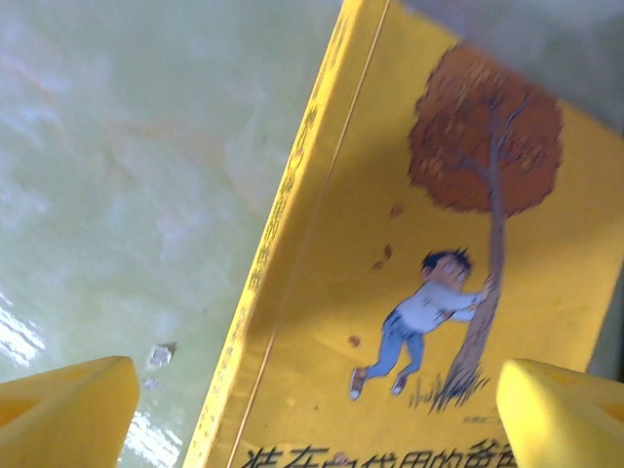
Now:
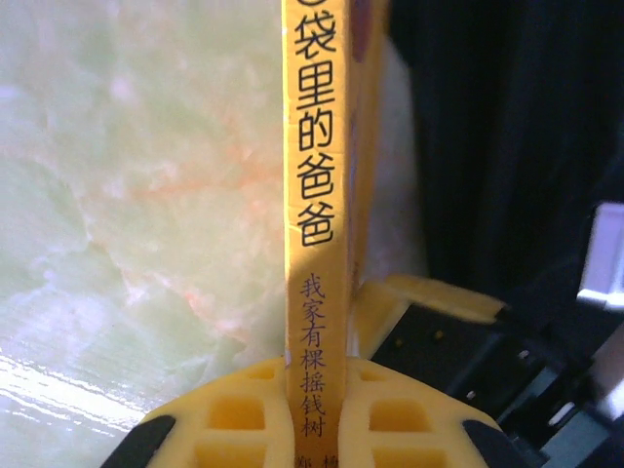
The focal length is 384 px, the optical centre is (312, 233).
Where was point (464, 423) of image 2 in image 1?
on the gripper
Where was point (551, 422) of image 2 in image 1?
out of view
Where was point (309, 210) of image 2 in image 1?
moved
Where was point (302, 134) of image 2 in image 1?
moved
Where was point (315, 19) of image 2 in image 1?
moved
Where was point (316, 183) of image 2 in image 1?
moved
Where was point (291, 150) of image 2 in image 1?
moved
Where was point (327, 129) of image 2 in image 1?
moved
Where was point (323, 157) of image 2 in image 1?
moved
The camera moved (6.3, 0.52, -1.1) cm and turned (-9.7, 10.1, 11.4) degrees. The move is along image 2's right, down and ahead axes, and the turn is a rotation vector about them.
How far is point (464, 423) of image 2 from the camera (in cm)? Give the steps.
Match in image 1: it moves with the camera, so can't triangulate
Estimated depth: about 6.2 cm
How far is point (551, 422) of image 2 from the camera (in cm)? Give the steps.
Match in image 1: out of view, so can't triangulate
Estimated depth: about 12.4 cm
